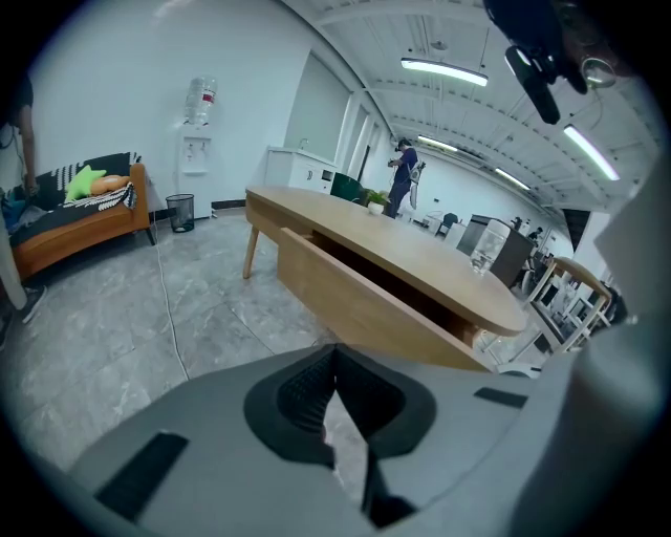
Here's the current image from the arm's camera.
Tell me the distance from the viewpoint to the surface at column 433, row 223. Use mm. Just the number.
4556

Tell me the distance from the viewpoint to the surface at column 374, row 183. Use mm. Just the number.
4732

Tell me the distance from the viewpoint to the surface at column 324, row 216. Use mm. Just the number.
356

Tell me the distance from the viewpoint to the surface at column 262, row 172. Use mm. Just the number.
1765

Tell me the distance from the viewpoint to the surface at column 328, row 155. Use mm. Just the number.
2800

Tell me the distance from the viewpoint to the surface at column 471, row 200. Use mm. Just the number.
3772

